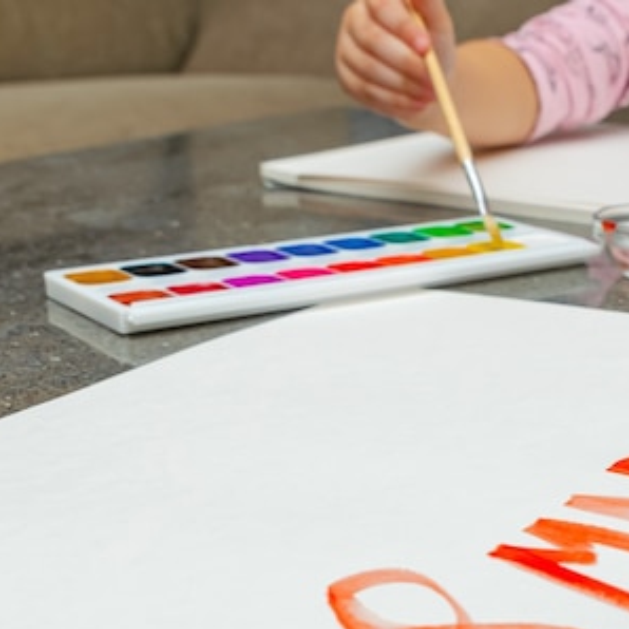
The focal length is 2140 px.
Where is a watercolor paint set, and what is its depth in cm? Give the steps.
Position in the image: (307, 273)
Edges: (53, 298), (598, 243)
Size in pixels = √((598 - 53)² + (298 - 243)²) = 548 px
Real size ≈ 20.5 cm
Depth = focal length × real size / size in pixels = 2140 × 20.5 / 548 = 80.1 cm
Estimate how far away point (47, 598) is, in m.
0.568
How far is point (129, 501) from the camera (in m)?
0.615
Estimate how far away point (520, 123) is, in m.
1.066
